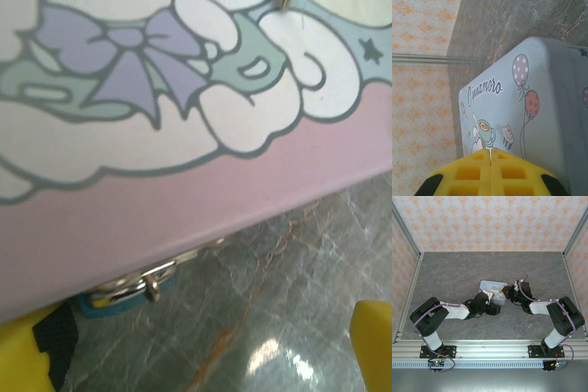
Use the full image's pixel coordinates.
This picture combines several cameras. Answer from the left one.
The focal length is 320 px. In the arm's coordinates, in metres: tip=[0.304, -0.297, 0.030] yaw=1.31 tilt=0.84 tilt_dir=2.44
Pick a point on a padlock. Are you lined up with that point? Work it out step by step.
Padlock: pixel (108, 300)
Where the gripper would land if lowered vertically: (188, 312)
Gap right in the image ≈ -0.027 m
Gap up in the image ≈ 0.005 m
Image right, in the arm's axes = (cos(yaw), sin(yaw)) = (cos(1.31), sin(1.31)) = (0.258, 0.966)
Image up, in the arm's axes = (-sin(yaw), cos(yaw)) = (-0.966, 0.258)
Move = gap right × image right + gap up × image up = -0.027 × (0.258, 0.966) + 0.005 × (-0.966, 0.258) = (-0.012, -0.025) m
Target = tip + move = (0.304, -0.297) + (-0.012, -0.025) = (0.292, -0.322) m
Length of the move = √((-0.012)² + (-0.025)²) = 0.028 m
Lined up (within 0.02 m)? 0.028 ≥ 0.02, so no
